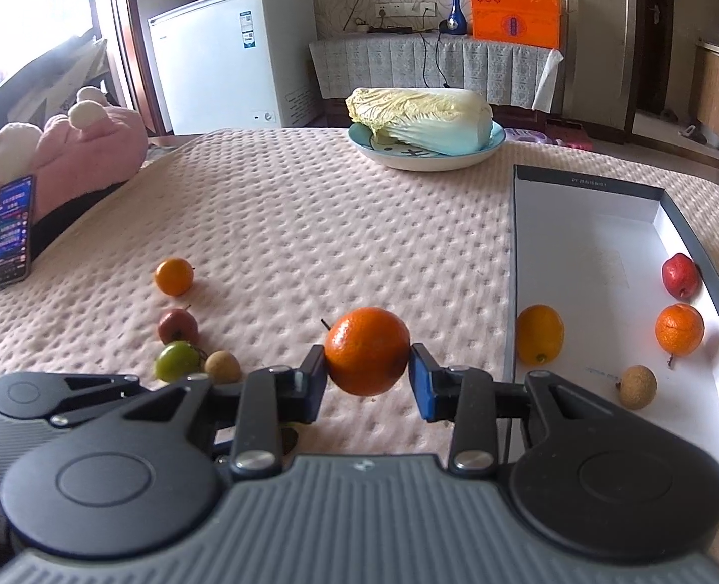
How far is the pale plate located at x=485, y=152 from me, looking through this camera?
380 millimeters

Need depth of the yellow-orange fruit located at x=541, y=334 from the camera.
192 millimeters

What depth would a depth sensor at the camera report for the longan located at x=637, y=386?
161 millimeters

